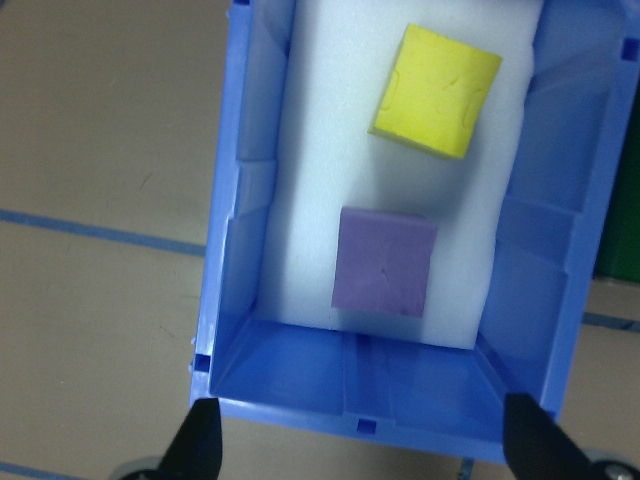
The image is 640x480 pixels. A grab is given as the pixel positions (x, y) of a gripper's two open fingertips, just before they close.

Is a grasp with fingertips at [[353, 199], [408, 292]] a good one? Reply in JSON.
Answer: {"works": false, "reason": "finger_hits_object"}

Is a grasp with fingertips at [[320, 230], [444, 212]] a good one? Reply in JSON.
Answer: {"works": true}

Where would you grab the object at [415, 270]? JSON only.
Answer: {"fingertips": [[321, 251], [438, 263]]}

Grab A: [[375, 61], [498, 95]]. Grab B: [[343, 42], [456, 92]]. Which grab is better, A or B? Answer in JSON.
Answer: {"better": "A", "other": "finger_hits_object"}

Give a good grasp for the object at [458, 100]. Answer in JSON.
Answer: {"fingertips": [[370, 80], [485, 121]]}

